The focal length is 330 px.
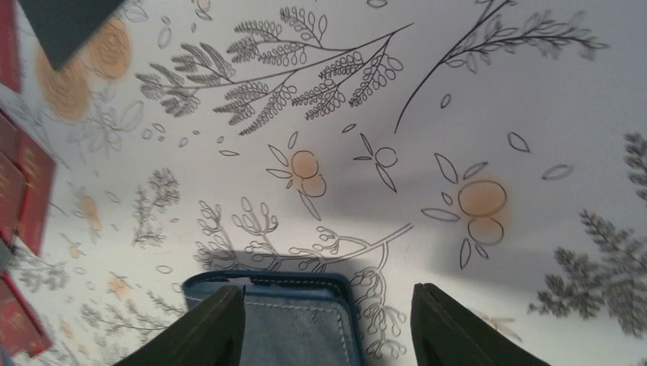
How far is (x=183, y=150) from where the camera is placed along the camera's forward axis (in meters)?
0.137

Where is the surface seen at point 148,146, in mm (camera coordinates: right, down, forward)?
(-79, -18, 145)

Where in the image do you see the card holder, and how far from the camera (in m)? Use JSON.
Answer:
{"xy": [294, 320], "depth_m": 0.123}

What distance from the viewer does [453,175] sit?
0.096m

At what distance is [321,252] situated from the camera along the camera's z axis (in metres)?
0.122

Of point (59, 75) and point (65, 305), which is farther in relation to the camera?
point (65, 305)

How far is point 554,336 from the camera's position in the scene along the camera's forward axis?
0.316 ft

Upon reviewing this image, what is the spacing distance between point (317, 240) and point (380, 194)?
0.031 metres

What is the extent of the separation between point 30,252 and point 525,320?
287mm

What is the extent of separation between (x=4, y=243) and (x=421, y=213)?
0.282 metres

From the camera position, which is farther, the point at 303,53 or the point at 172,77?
the point at 172,77

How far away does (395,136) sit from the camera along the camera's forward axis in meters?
0.100

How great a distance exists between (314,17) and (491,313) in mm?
107

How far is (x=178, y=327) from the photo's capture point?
67 millimetres

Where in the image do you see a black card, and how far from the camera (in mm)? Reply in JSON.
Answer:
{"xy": [69, 19], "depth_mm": 144}

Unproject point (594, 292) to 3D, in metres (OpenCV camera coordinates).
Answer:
(0.074, 0.029, 0.089)

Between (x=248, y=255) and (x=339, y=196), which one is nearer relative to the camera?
(x=339, y=196)

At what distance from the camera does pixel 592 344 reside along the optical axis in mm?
93

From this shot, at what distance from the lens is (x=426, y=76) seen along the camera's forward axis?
92mm
